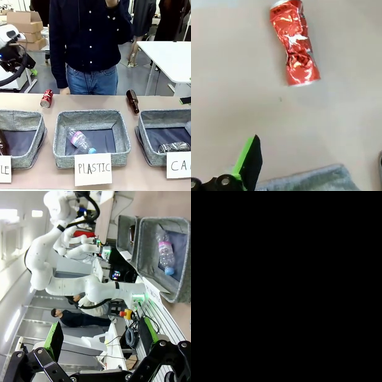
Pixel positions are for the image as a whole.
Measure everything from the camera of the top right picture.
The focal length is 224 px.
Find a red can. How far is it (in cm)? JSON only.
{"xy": [294, 42], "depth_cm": 31.3}
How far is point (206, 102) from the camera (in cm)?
33.4
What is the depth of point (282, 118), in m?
0.36
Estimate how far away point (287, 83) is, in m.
0.36
